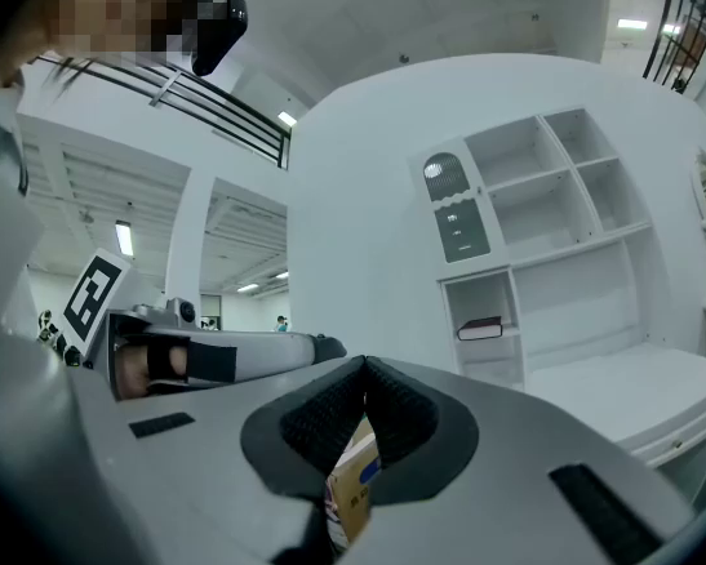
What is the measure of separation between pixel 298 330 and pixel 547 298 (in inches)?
67.10

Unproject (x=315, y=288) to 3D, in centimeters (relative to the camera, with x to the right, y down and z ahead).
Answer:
(-29.8, 4.8, 154.7)

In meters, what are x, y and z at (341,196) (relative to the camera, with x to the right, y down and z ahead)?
(-0.098, -0.673, 1.444)

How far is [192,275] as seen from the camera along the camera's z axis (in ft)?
3.767

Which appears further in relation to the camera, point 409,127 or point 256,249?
point 256,249

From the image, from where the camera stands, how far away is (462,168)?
68.9 centimetres

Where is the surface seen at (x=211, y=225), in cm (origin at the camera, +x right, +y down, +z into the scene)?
(-178.0, -67.8, 209.4)

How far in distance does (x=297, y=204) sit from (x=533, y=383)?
2196 millimetres

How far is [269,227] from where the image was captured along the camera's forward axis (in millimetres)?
2648

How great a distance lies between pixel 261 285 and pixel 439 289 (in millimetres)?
5726

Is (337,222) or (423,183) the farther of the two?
(337,222)

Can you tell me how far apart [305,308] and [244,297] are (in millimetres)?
5842

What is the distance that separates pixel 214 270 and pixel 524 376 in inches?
207.06

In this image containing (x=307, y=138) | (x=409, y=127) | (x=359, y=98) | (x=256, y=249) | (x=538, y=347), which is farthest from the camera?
(x=256, y=249)

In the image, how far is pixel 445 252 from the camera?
736 mm

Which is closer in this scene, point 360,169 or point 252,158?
point 360,169

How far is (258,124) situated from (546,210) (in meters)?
2.982

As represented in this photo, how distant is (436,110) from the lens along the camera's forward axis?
0.977 m

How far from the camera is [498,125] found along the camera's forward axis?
581mm

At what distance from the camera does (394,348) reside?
1.124 meters

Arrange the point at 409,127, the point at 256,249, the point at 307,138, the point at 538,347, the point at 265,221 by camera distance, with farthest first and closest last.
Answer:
1. the point at 256,249
2. the point at 265,221
3. the point at 307,138
4. the point at 409,127
5. the point at 538,347

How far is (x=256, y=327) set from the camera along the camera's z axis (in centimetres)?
641.3

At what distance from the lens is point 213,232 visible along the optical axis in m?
2.403
